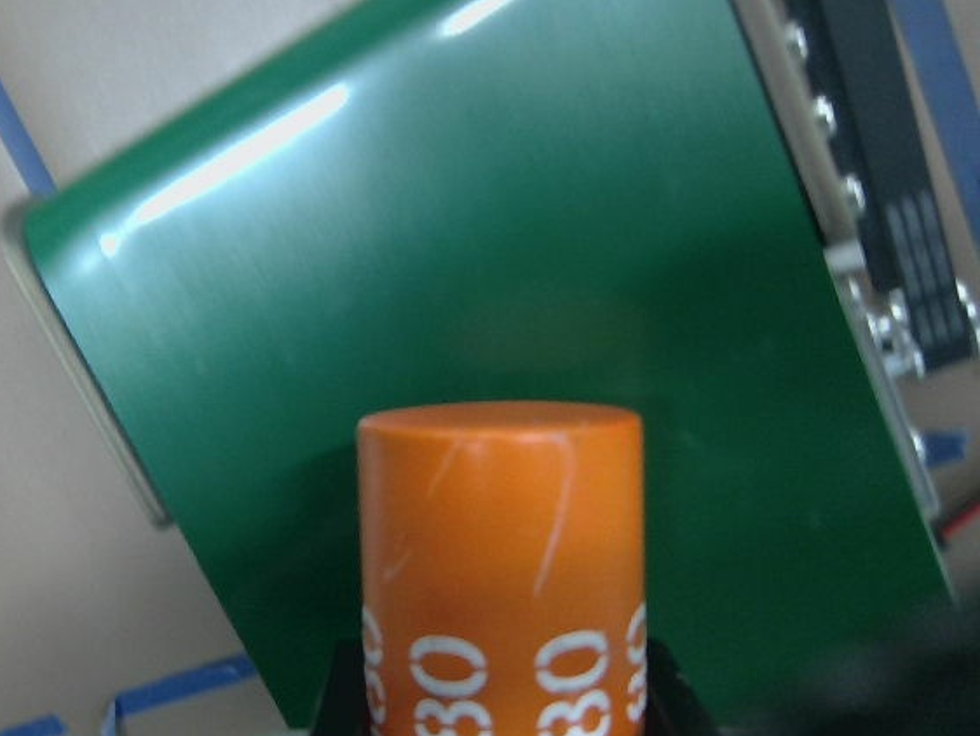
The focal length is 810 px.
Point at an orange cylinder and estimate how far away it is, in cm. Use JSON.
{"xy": [504, 611], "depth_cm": 11.2}
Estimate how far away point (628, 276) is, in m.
0.153
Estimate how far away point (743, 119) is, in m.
0.141
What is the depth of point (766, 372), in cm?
15.3
